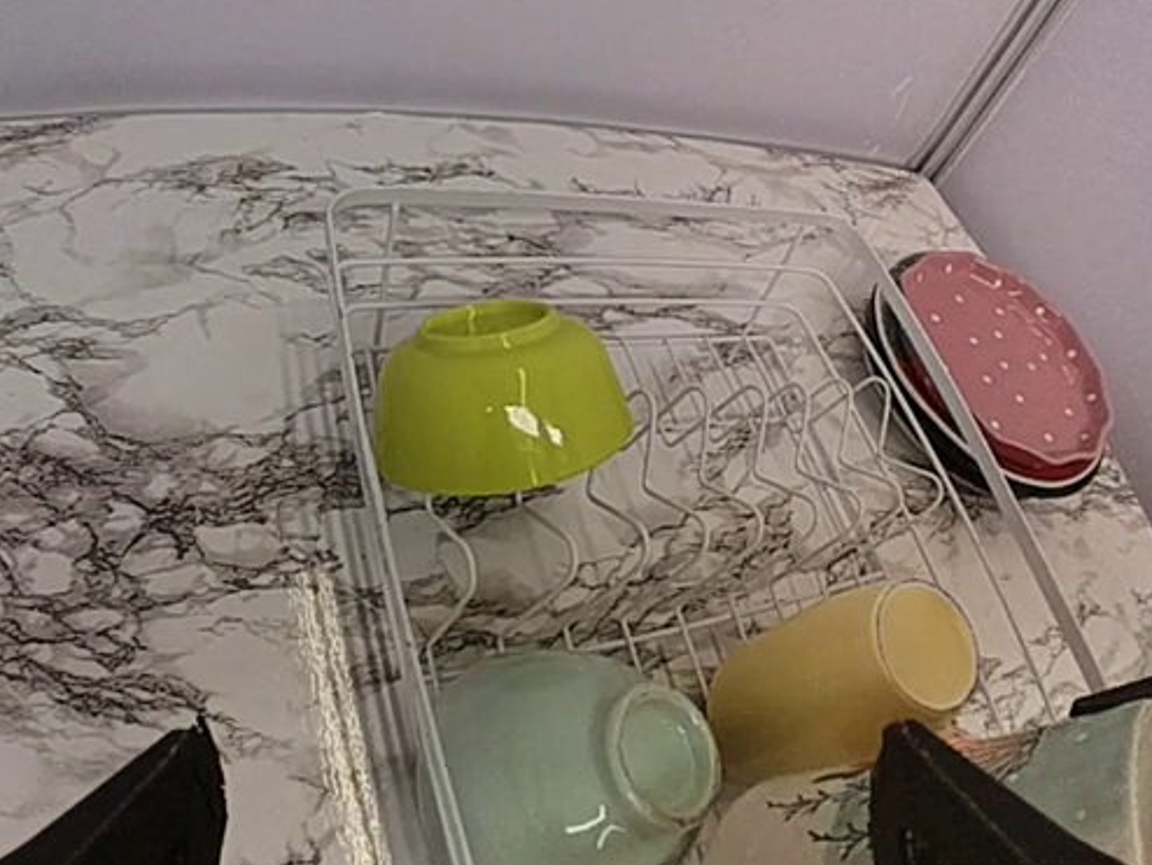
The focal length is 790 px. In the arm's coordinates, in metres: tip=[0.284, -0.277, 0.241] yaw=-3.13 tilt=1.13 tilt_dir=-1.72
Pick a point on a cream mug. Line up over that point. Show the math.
Cream mug: pixel (805, 695)
Spot straight below the gripper: (365, 859)
Offset right in the picture ≈ 0.153 m
Offset up in the picture ≈ 0.056 m
Picture right, in the arm's axes = (cos(yaw), sin(yaw)) = (cos(-3.13), sin(-3.13)) = (-1.000, -0.012)
Picture up, in the arm's axes = (-sin(yaw), cos(yaw)) = (0.012, -1.000)
Move = offset right · picture right + offset up · picture up = 0.153 · (-1.000, -0.012) + 0.056 · (0.012, -1.000) = (-0.152, -0.058) m
Target = tip + move = (0.284, -0.277) + (-0.152, -0.058) = (0.132, -0.335) m
Length of the move = √((-0.152)² + (-0.058)²) = 0.163 m
Lined up to begin with (within 0.02 m)? 0.163 ≥ 0.02, so no
